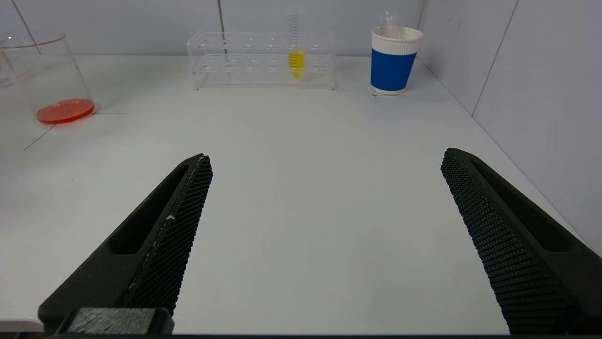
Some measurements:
farther object (the spot at column 92, row 299 | the spot at column 75, row 162) = spot at column 75, row 162
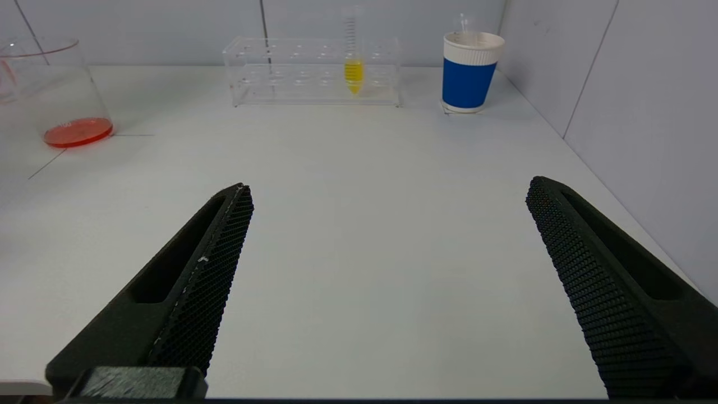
farther object (the spot at column 680, row 79 | the spot at column 647, row 386) = spot at column 680, row 79
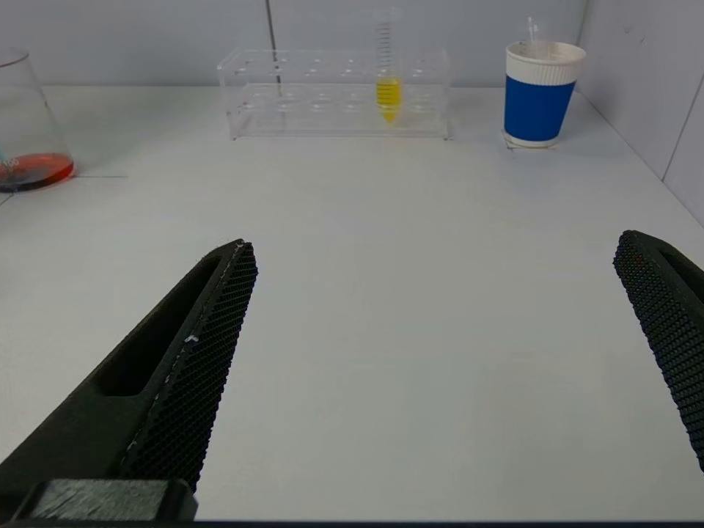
farther object (the spot at column 342, row 156 | the spot at column 364, row 313) = spot at column 342, row 156
